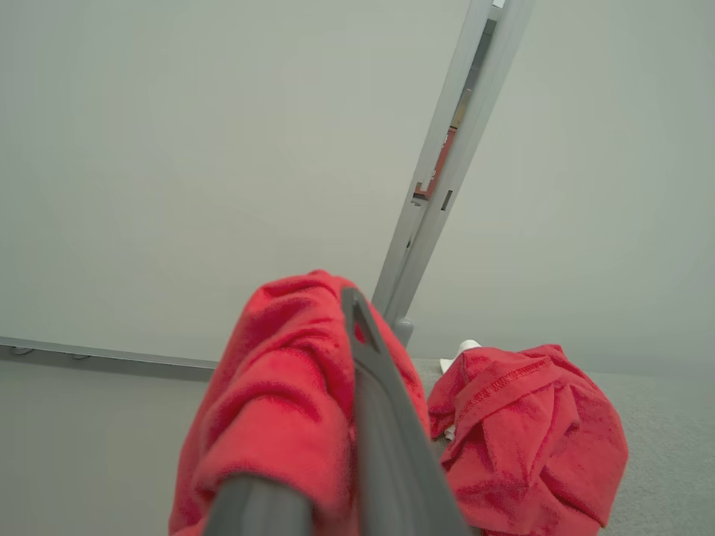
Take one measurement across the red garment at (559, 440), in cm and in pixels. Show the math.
True size: about 12.6 cm
Opposite edges: (450, 444), (624, 438)
Size in the image = sqrt((624 - 450)^2 + (444 - 438)^2) = 174 px
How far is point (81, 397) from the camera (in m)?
0.663
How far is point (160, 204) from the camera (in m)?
0.560
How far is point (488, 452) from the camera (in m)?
0.230
